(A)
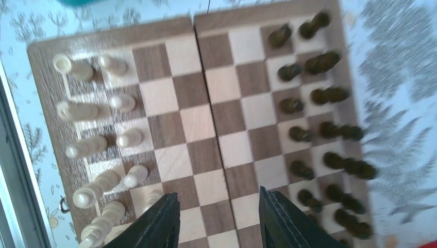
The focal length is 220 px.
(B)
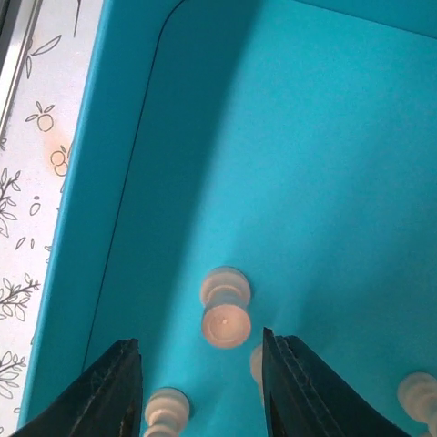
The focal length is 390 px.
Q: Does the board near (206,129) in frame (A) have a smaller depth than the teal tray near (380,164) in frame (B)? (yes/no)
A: No.
